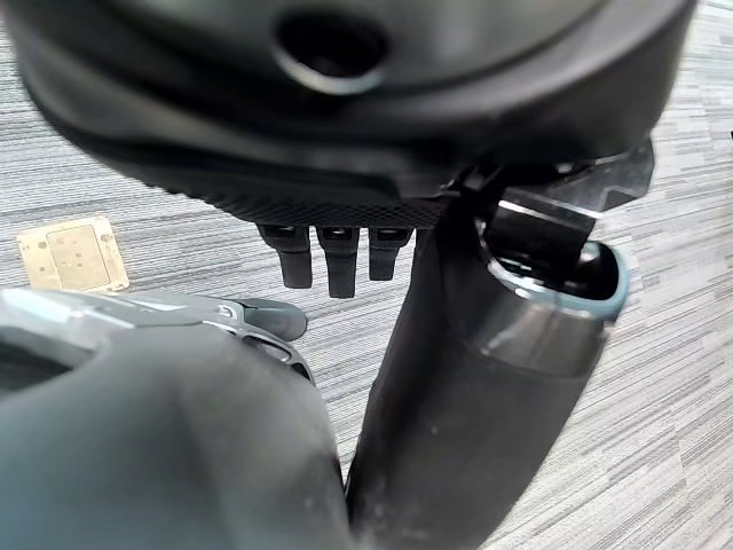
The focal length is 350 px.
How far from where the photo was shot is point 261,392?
0.154 m

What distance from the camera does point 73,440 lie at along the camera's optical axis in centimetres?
8.9

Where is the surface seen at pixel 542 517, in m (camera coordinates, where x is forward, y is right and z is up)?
(0.763, 0.349, -0.502)

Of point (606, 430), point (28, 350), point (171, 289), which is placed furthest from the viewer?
point (606, 430)

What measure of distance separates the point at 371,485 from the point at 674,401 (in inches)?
44.29

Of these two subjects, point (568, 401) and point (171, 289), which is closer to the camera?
point (568, 401)

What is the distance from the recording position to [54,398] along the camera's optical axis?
3.86 inches

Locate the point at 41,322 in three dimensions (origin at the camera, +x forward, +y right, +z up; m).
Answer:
(0.130, -0.129, -0.013)

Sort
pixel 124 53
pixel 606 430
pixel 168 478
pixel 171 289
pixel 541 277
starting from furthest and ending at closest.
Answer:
pixel 606 430, pixel 171 289, pixel 168 478, pixel 541 277, pixel 124 53

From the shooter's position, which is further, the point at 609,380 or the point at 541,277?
the point at 609,380

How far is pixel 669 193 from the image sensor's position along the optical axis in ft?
2.948

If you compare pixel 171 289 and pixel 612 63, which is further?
pixel 171 289

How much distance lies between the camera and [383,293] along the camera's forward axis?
652 millimetres

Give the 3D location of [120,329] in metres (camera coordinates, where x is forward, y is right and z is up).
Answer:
(0.144, -0.108, -0.017)

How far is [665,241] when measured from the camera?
2.934 feet

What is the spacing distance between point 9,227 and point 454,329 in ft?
2.210

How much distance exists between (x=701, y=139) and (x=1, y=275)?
1521mm

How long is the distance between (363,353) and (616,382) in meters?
0.637

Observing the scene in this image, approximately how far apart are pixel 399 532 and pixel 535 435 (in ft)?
0.170

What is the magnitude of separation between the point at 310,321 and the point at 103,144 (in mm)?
556

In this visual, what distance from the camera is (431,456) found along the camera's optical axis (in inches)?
3.44

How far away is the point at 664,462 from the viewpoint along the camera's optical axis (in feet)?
2.909

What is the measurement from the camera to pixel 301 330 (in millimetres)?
474
